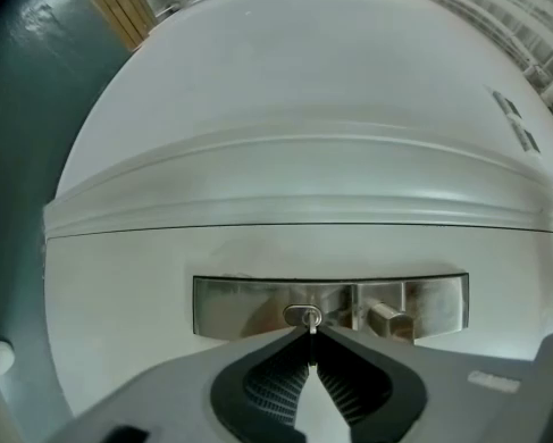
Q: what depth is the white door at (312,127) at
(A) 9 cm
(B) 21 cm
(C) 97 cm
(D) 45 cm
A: (B) 21 cm
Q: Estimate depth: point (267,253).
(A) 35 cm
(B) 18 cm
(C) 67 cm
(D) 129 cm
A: (B) 18 cm
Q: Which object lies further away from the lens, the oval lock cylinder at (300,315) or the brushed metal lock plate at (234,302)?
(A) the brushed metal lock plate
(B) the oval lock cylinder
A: (A) the brushed metal lock plate
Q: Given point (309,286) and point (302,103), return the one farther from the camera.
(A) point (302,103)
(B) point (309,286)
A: (A) point (302,103)
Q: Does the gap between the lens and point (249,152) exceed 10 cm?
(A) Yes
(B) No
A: (A) Yes
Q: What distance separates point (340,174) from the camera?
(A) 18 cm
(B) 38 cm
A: (A) 18 cm
